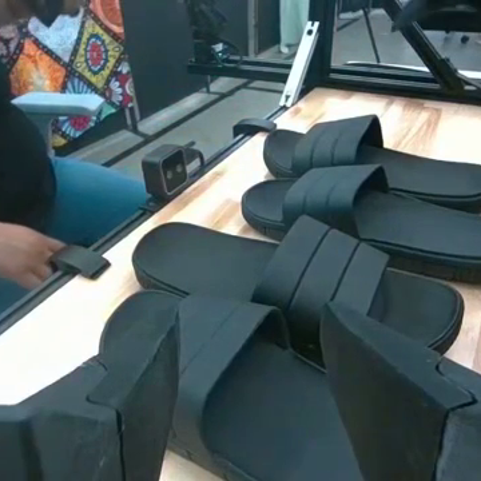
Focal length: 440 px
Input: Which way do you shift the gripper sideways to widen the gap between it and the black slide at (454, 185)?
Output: Left
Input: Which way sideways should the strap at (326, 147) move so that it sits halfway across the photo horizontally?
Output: Left
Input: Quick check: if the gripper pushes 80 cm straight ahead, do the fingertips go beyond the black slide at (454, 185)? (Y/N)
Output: Y
